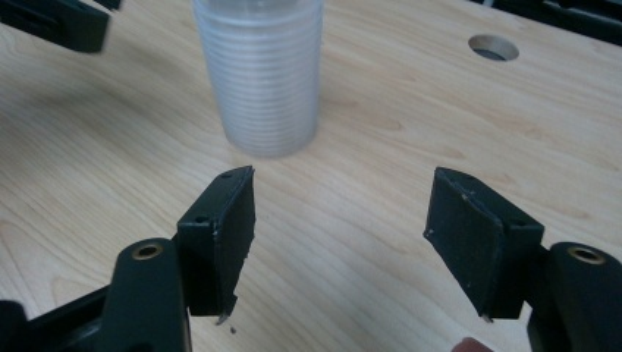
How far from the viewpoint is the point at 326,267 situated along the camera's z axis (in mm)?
180

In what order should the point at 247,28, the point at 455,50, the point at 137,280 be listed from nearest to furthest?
the point at 137,280, the point at 247,28, the point at 455,50

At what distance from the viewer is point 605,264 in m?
0.061

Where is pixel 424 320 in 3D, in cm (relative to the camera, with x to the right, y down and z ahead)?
(5.9, 7.5, 16.5)

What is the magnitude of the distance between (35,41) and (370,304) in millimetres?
379

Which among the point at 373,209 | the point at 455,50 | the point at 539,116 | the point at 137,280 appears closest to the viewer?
the point at 137,280

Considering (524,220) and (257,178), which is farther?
(257,178)

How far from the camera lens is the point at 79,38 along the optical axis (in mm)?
157

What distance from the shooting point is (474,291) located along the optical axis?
77 mm

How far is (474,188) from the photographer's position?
8.4cm

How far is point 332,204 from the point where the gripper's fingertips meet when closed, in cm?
9.4

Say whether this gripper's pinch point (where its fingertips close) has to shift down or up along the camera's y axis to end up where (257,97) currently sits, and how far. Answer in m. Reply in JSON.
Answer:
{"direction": "up", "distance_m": 0.052}

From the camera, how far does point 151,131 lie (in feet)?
0.783

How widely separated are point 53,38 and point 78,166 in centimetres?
9.4

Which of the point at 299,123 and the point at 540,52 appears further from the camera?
the point at 540,52

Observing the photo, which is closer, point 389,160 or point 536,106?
point 389,160

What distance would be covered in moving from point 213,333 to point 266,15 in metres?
0.157

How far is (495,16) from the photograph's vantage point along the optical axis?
0.365m

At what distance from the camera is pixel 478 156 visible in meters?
0.235

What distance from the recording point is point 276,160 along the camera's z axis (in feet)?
0.742

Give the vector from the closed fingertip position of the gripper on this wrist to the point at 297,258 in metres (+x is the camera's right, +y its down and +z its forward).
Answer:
(-0.017, 0.041, 0.071)

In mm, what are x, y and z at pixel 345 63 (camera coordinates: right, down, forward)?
(33, -105, 300)

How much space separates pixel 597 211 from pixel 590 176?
0.031 meters

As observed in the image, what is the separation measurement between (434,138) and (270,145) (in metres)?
0.126

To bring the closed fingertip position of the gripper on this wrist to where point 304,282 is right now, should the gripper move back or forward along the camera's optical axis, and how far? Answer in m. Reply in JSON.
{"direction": "forward", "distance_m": 0.063}

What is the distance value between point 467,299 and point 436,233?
0.342ft

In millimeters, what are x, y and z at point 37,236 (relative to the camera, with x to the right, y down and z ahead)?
(-160, 36, 185)
